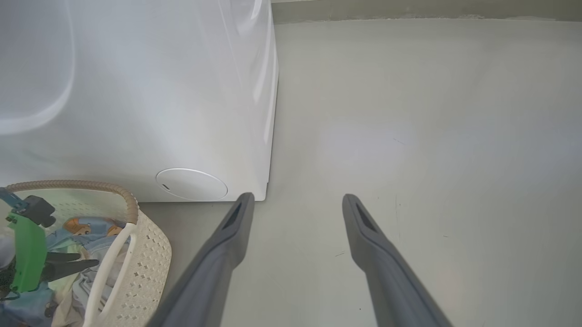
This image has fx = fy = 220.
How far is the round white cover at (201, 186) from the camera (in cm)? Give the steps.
Actual size ≈ 10.6 cm
Endpoints: (155, 179), (227, 191)
Size in the image = √((227 - 155)² + (191 - 179)²) = 73 px
Depth = focal length · actual size / size in the image = 220 · 10.6 / 73 = 31.9 cm
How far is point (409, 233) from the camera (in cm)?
34.9
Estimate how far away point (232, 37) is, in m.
0.194
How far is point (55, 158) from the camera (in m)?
0.284
